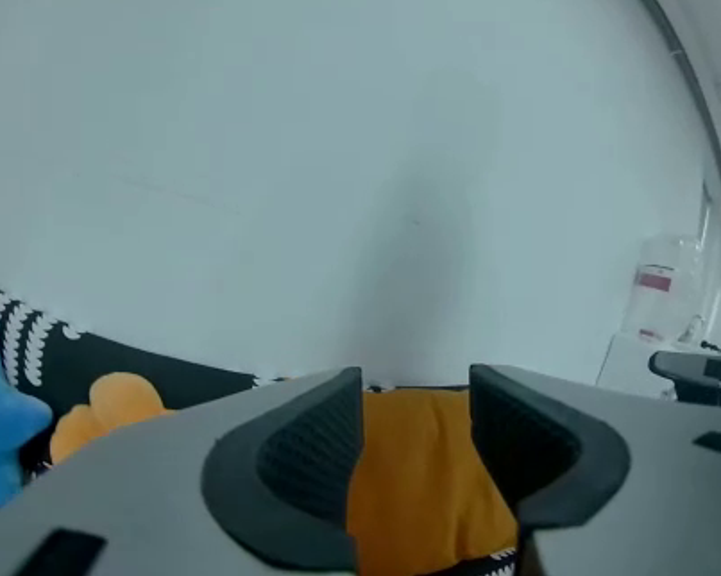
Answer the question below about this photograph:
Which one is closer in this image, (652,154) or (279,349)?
(279,349)

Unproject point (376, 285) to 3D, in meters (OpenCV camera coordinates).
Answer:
(0.031, -0.005, 0.539)

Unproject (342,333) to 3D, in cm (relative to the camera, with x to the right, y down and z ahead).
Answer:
(-3.6, 9.0, 54.8)

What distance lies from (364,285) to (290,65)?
1.428ft

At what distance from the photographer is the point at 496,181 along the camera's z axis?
21.25 inches

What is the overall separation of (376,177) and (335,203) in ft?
0.30

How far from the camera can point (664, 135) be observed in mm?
699

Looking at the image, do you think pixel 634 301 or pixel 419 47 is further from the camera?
pixel 634 301

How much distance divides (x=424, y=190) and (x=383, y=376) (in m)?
0.41

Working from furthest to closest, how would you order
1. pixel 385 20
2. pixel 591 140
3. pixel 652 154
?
pixel 652 154 → pixel 591 140 → pixel 385 20

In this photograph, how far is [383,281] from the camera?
1.773ft

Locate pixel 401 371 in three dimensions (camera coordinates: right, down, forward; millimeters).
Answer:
(88, 189, 606)

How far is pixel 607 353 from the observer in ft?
2.92

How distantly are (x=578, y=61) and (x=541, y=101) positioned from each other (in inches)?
11.93

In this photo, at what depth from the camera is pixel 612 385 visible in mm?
847

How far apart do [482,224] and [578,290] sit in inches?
19.60

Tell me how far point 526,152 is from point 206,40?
2.448 feet

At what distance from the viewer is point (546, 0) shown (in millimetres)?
409

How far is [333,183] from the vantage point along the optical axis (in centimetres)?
46.7

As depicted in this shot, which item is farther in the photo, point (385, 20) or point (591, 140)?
point (591, 140)

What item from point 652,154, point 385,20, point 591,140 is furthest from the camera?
point 652,154

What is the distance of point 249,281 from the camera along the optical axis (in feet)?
1.58

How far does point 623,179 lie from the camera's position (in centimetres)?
66.6
